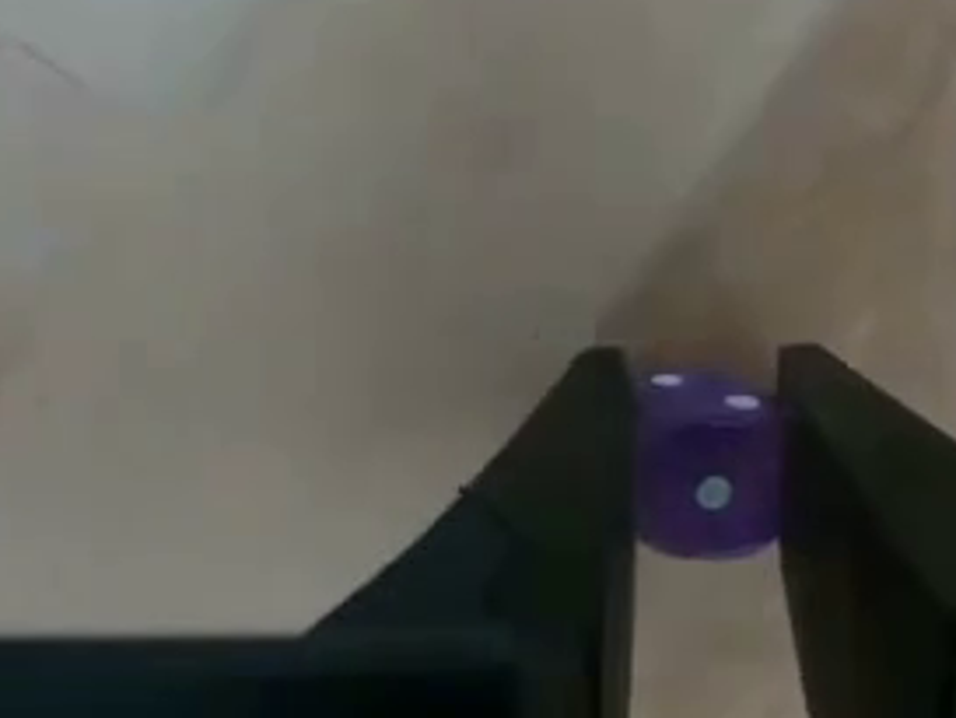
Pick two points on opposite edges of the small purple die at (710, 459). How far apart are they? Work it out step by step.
True span: about 1.7 cm
Edges: (710, 373), (710, 558)
Span in pixels = 558 - 373 = 185 px
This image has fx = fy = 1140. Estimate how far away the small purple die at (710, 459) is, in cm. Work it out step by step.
Distance from the camera = focal length * true span / span in pixels = 1140 * 1.7 / 185 = 10.5 cm
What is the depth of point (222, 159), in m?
0.101
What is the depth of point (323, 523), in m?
0.109
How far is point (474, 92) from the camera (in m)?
0.104
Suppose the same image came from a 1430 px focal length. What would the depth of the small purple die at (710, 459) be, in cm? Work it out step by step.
Distance from the camera = focal length * true span / span in pixels = 1430 * 1.7 / 185 = 13.1 cm
